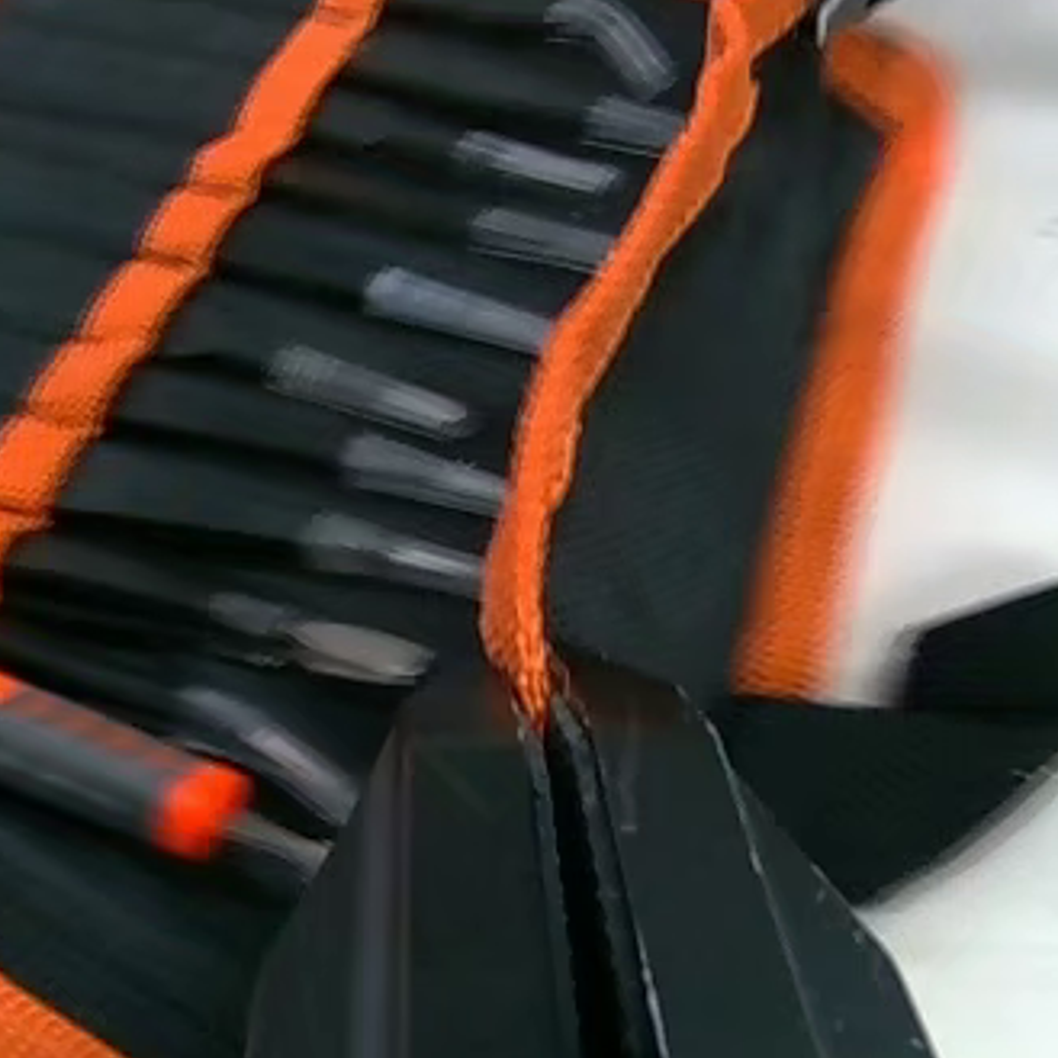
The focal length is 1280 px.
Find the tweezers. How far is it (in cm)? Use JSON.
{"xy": [413, 313], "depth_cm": 16.7}
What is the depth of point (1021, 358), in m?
0.15
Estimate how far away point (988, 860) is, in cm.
11.7
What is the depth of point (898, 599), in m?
0.14
